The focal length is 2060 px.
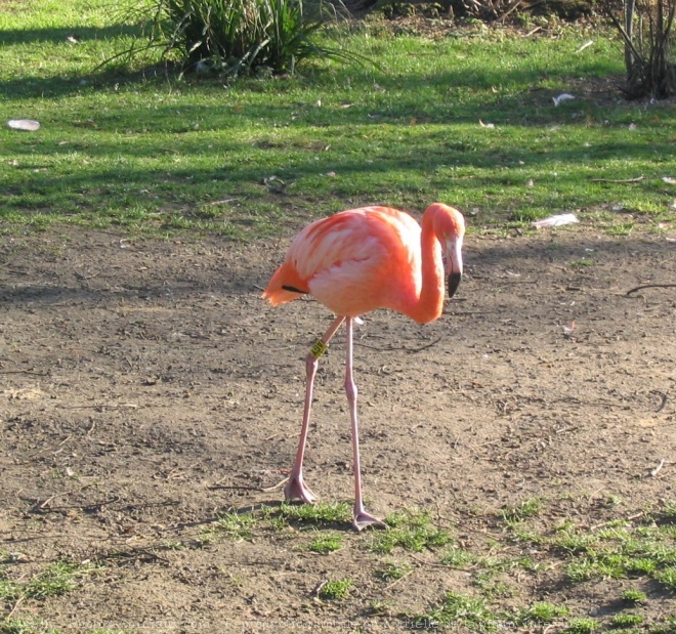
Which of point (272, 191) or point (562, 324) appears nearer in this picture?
point (562, 324)

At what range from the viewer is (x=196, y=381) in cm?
1076

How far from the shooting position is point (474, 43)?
83.7 ft

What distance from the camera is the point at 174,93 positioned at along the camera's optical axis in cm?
2184

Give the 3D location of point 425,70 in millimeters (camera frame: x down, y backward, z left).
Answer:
(-2824, -23578, -1002)

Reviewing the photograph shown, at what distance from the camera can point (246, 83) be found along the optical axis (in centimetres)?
2239

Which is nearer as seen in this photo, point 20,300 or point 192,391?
point 192,391

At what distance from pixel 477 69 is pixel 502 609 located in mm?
16762

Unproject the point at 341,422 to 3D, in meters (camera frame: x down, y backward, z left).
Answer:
(0.51, -10.02, -0.02)

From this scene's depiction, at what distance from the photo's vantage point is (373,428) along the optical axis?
32.4 feet

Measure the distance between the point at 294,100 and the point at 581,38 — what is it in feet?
19.5

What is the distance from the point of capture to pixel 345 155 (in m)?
17.8

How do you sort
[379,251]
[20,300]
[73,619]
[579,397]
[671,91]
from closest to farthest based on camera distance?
[73,619], [379,251], [579,397], [20,300], [671,91]

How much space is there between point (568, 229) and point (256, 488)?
661 cm

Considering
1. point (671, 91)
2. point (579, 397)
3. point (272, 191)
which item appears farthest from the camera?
point (671, 91)

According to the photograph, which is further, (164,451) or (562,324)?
(562,324)

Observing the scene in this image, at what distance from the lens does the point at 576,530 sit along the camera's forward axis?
8187mm

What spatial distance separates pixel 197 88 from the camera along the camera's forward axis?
72.6 ft

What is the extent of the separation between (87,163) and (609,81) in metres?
7.67

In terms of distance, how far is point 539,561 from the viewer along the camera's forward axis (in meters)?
7.76

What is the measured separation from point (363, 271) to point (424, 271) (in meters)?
0.29

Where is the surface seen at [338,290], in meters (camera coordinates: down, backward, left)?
(-0.11, -8.63, 0.00)

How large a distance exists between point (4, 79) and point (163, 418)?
13.8 metres
